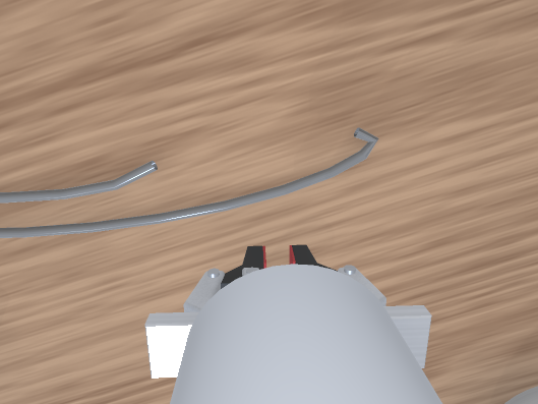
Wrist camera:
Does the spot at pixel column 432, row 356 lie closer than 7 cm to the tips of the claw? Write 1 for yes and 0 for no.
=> 0
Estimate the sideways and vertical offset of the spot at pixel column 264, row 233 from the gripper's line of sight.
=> Roughly 0.5 cm left and 0.1 cm up.
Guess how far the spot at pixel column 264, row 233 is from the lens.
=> Looks like 18.4 cm.
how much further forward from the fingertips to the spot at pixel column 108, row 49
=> 2.7 cm in the pointing direction.
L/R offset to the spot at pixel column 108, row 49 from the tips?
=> About 8.0 cm left.
